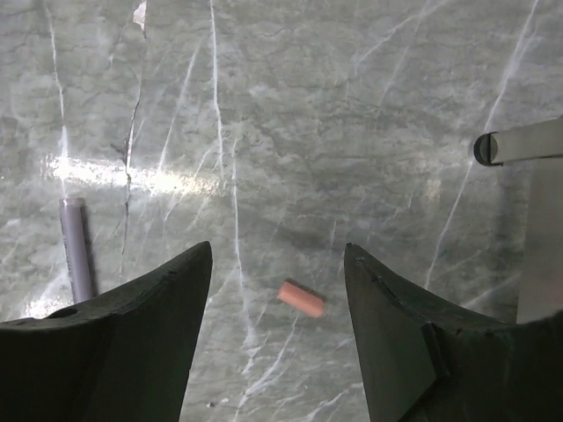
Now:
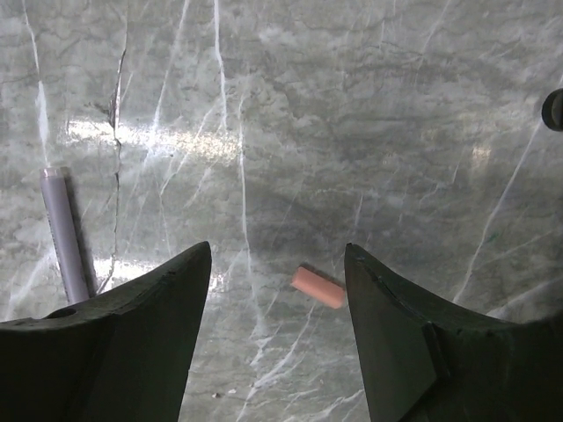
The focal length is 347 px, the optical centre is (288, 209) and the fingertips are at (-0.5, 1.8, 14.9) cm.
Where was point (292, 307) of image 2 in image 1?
[279, 318]
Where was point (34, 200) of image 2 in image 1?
[50, 227]
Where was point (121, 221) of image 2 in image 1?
[129, 244]
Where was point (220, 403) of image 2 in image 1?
[213, 413]
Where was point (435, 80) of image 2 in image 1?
[390, 126]
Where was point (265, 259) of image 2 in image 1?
[254, 276]
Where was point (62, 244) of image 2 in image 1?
[76, 265]
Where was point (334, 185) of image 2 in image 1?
[312, 211]
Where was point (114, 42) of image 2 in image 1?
[130, 95]
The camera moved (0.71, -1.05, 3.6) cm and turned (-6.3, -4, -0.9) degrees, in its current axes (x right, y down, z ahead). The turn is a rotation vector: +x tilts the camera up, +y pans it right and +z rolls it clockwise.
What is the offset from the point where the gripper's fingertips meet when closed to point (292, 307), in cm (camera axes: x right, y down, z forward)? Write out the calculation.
Match in image 1: (279, 318)
Lens distortion: small
Corrected for the turn = (279, 318) rotated by (6.3, 4, 0.9) degrees = (302, 277)
Shift in y = 277 - 307 = -30 px
Pixels from centre = 277 - 209 = 68 px
Depth = (focal length * move down - pixels from centre * move ahead) / shift = (347 * (-1.05) - 68 * 3.6) / (-30) = (-364.35 - 244.8) / (-30) = -609.15 / (-30) = 20.3 cm
Right of the camera = (x - centre x) * depth / focal length = (292 - 288) * 20.3 / 347 = 0.2 cm
Down from the camera = (y - centre y) * depth / focal length = (307 - 209) * 20.3 / 347 = 5.7 cm
From the fingertips = (right, down, depth) - fingertips = (0.2, 5.7, 20.3) - (-0.5, 1.8, 14.9) = (0.7, 3.9, 5.4) cm
Between the fingers? no
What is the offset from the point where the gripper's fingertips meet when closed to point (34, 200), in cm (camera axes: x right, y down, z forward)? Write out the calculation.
Match in image 1: (50, 227)
Lens distortion: small
Corrected for the turn = (50, 227) rotated by (6.3, 4, 0.9) degrees = (84, 185)
Shift in x = 84 - 34 = 50 px
Pixels from centre = 84 - 288 = -204 px
Depth = (focal length * move right - pixels from centre * move ahead) / shift = (347 * 0.71 - (-204) * 3.6) / 50 = (246.37 - (-734.4)) / 50 = 980.77 / 50 = 19.6 cm
Right of the camera ≈ -14.5 cm
Down from the camera ≈ -0.5 cm
From the fingertips = (right, down, depth) - fingertips = (-14.5, -0.5, 19.6) - (-0.5, 1.8, 14.9) = (-14.0, -2.3, 4.7) cm
Between the fingers? no
